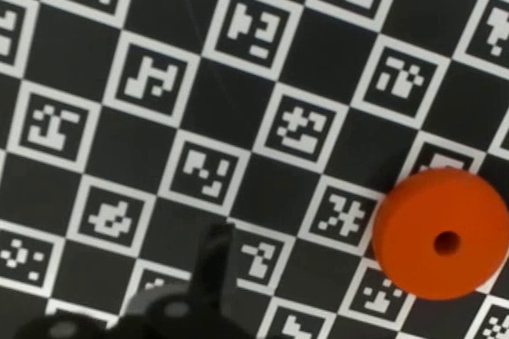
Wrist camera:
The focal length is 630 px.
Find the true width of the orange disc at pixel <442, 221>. Approximately 1.4 in
